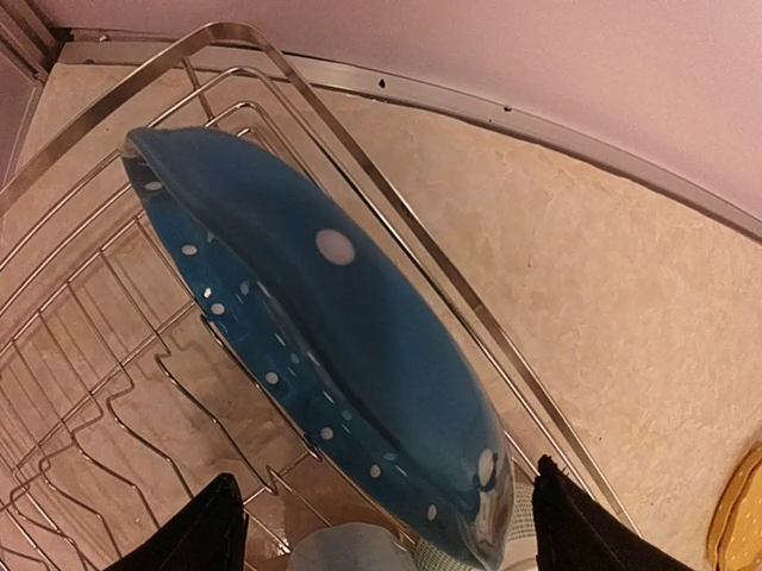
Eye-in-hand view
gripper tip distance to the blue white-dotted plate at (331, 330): 5.4 centimeters
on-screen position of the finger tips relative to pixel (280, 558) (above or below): above
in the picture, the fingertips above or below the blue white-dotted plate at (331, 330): below
